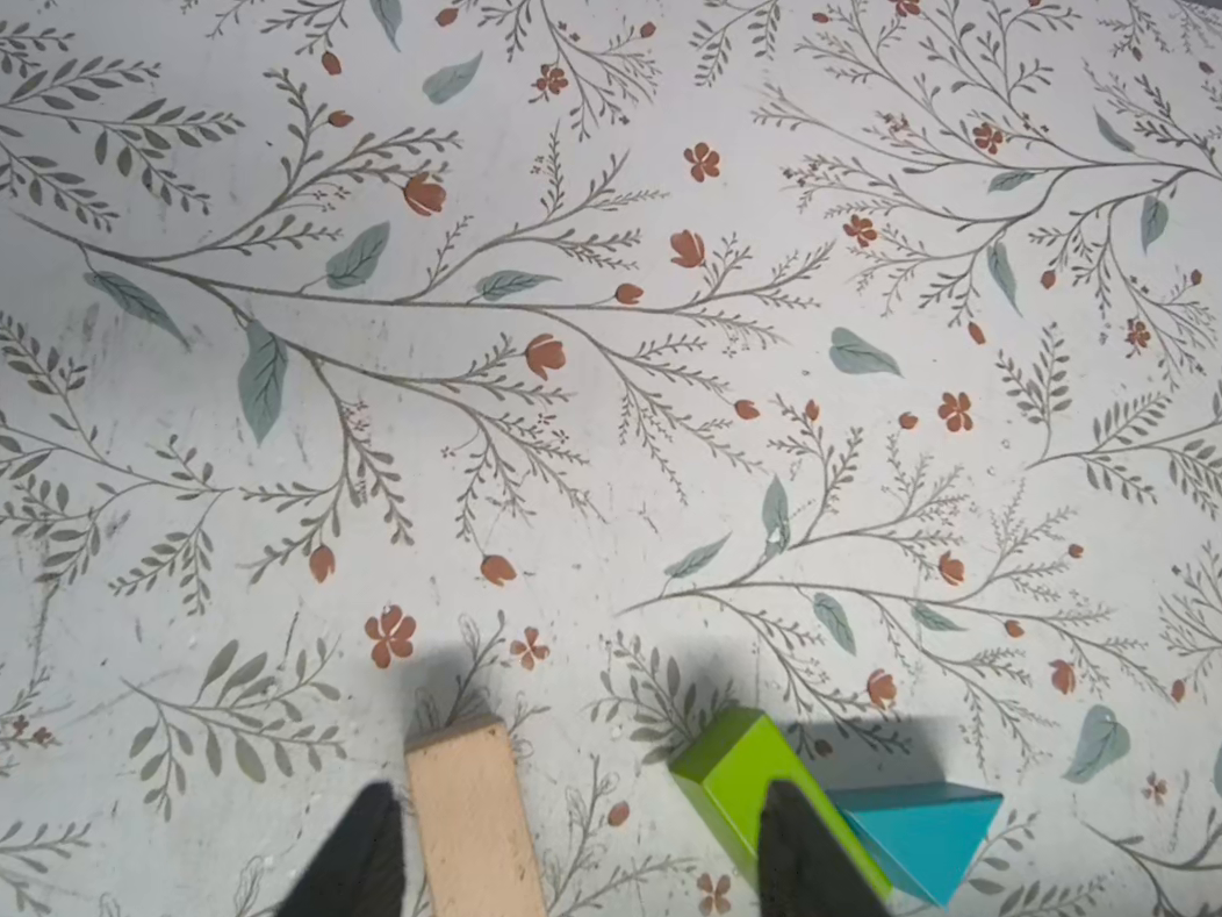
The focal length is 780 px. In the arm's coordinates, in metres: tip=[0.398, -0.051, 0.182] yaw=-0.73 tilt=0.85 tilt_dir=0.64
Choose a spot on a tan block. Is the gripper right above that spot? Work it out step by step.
Tan block: pixel (480, 859)
Spot straight below the gripper: (470, 746)
Error right in the picture ≈ 0.005 m
Error up in the picture ≈ -0.026 m
Picture right, in the arm's axes = (cos(yaw), sin(yaw)) = (cos(-0.73), sin(-0.73)) = (0.745, -0.667)
Picture up, in the arm's axes = (-sin(yaw), cos(yaw)) = (0.667, 0.745)
Move = error right * picture right + error up * picture up = 0.005 * (0.745, -0.667) + (-0.026) * (0.667, 0.745) = (-0.014, -0.023) m
Target = tip + move = (0.398, -0.051) + (-0.014, -0.023) = (0.384, -0.074) m
Length of the move = sqrt((-0.014)^2 + (-0.023)^2) = 0.027 m
Lined up (within 0.02 m)? 0.027 >= 0.02, so no
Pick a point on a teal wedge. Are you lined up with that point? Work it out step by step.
Teal wedge: pixel (920, 833)
Spot straight below the gripper: (470, 746)
Error right in the picture ≈ 0.137 m
Error up in the picture ≈ -0.025 m
Picture right, in the arm's axes = (cos(yaw), sin(yaw)) = (cos(-0.73), sin(-0.73)) = (0.745, -0.667)
Picture up, in the arm's axes = (-sin(yaw), cos(yaw)) = (0.667, 0.745)
Move = error right * picture right + error up * picture up = 0.137 * (0.745, -0.667) + (-0.025) * (0.667, 0.745) = (0.085, -0.110) m
Target = tip + move = (0.398, -0.051) + (0.085, -0.110) = (0.483, -0.161) m
Length of the move = sqrt(0.085^2 + (-0.110)^2) = 0.139 m
Lined up (within 0.02 m)? 0.139 >= 0.02, so no
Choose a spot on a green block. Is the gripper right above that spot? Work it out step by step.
Green block: pixel (738, 768)
Spot straight below the gripper: (470, 746)
Error right in the picture ≈ 0.080 m
Error up in the picture ≈ -0.007 m
Picture right, in the arm's axes = (cos(yaw), sin(yaw)) = (cos(-0.73), sin(-0.73)) = (0.745, -0.667)
Picture up, in the arm's axes = (-sin(yaw), cos(yaw)) = (0.667, 0.745)
Move = error right * picture right + error up * picture up = 0.080 * (0.745, -0.667) + (-0.007) * (0.667, 0.745) = (0.055, -0.059) m
Target = tip + move = (0.398, -0.051) + (0.055, -0.059) = (0.453, -0.110) m
Length of the move = sqrt(0.055^2 + (-0.059)^2) = 0.081 m
Lined up (within 0.02 m)? 0.081 >= 0.02, so no
